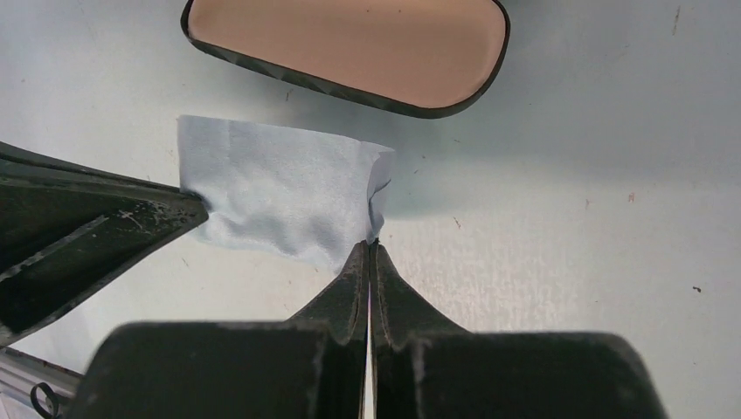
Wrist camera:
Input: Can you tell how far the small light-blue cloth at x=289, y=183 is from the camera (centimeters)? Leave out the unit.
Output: 16.6
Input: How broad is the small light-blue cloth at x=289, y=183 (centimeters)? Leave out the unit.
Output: 6.0
